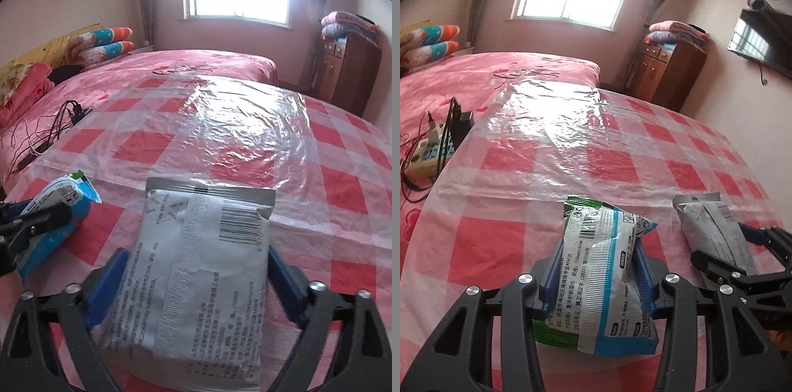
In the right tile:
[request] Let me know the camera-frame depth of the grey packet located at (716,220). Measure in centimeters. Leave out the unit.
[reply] 14.8
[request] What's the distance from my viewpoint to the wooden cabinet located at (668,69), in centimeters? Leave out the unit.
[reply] 117.9
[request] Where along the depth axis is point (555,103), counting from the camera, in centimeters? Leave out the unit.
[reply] 28.4
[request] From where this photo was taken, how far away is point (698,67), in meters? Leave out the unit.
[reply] 1.116
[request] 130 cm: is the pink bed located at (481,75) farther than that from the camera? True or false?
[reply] False
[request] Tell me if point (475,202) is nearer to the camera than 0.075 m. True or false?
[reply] False
